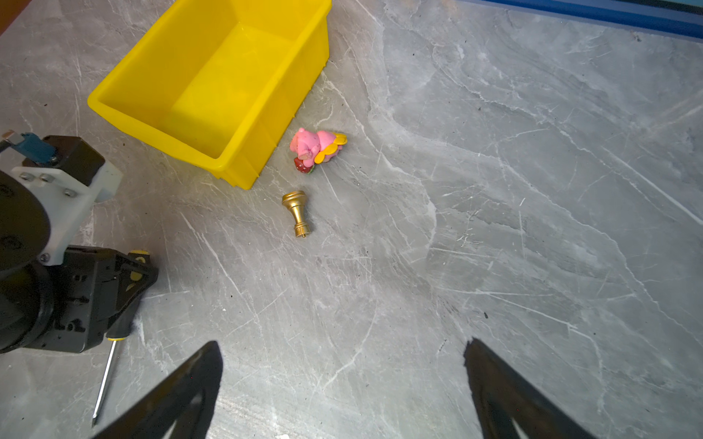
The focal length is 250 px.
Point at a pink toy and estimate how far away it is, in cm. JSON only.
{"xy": [316, 148], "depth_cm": 27.7}
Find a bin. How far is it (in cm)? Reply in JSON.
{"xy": [208, 87], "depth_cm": 34.8}
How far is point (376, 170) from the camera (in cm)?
30.6
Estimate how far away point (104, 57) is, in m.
0.381
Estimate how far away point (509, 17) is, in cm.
37.1
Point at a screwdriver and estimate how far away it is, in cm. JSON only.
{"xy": [121, 330], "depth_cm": 25.4}
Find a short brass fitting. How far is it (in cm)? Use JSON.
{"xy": [296, 198], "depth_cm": 27.2}
